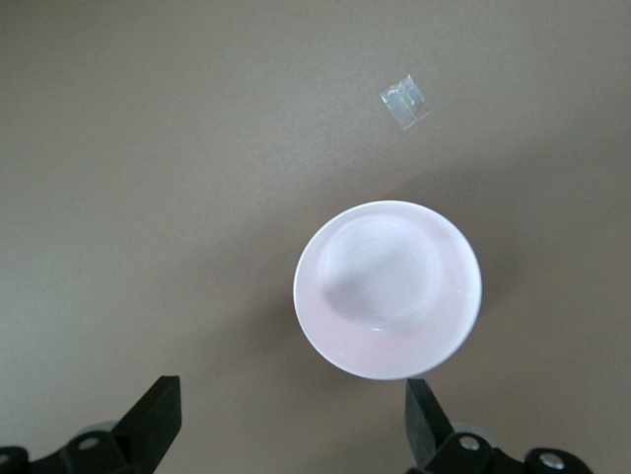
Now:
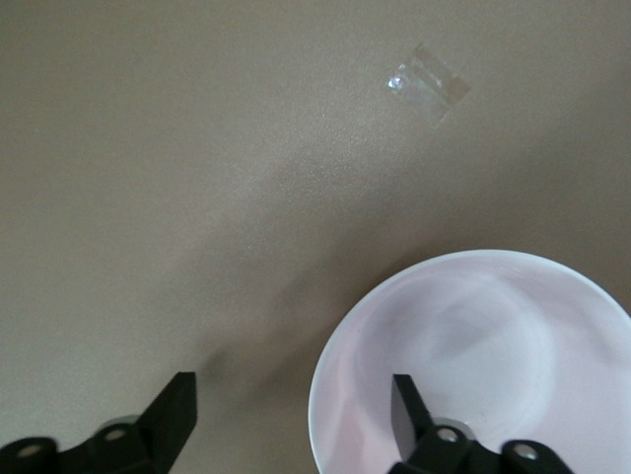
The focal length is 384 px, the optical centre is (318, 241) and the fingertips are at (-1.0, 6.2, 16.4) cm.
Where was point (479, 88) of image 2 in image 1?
[436, 110]
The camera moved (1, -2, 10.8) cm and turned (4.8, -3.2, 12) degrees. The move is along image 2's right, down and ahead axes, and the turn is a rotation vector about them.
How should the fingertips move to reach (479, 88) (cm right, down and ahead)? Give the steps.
Same point in image 1: (436, 110)
Lens distortion: small
Corrected for the turn = (436, 110) rotated by (-4.8, 3.2, -12) degrees = (430, 120)
Parallax in x = 430 - 479 = -49 px
Pixels from centre = 430 - 318 = 112 px
Depth = (focal length · move right - pixels from centre · move ahead) / parallax = (384 · 1 - 112 · 10.8) / (-49) = (384 - 1209.6) / (-49) = -825.6 / (-49) = 16.8 cm
Right of the camera = (x - centre x) · depth / focal length = (479 - 318) · 16.8 / 384 = 7.0 cm
Down from the camera = (y - centre y) · depth / focal length = (88 - 241) · 16.8 / 384 = -6.7 cm
Offset = (right, down, depth) - fingertips = (7.0, -6.7, 16.8) - (-1.0, 6.2, 16.4) = (8.0, -12.9, 0.4) cm
Between the fingers? no
